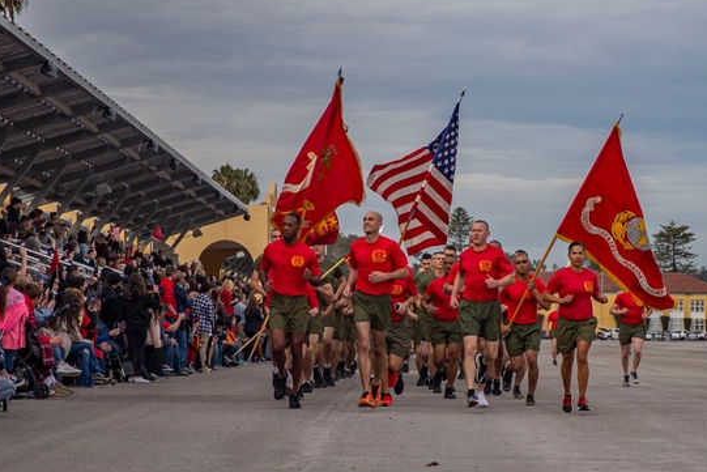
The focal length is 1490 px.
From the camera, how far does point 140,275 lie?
23167mm

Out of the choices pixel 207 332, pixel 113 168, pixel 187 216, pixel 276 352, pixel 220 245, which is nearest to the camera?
pixel 276 352

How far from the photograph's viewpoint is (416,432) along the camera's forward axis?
1260 cm

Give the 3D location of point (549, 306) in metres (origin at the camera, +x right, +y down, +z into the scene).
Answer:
(2.25, 0.81, 17.14)

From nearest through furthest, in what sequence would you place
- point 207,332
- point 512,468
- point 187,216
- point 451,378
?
point 512,468 → point 451,378 → point 207,332 → point 187,216

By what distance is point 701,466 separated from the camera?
9.80m

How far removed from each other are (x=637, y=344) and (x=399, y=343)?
518cm

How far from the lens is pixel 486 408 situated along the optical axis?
16.3 metres

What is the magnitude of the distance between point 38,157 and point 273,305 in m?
16.5

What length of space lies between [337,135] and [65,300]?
4297 millimetres

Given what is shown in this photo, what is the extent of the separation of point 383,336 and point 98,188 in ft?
63.1

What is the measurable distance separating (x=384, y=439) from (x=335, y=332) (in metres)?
11.3

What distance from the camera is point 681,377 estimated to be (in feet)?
93.0

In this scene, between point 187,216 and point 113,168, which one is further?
point 187,216

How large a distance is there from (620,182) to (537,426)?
6.13 m

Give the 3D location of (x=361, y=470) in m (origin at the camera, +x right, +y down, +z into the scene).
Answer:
(0.05, 1.47, 9.34)

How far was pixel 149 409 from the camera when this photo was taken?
1538 cm

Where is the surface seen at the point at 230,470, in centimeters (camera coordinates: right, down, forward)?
(-76, 145, 928)

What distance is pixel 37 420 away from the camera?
1399 centimetres

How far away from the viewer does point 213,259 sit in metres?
71.1

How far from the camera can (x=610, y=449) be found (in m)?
11.1

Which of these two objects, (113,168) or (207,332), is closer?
(207,332)

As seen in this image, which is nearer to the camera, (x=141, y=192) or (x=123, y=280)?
(x=123, y=280)
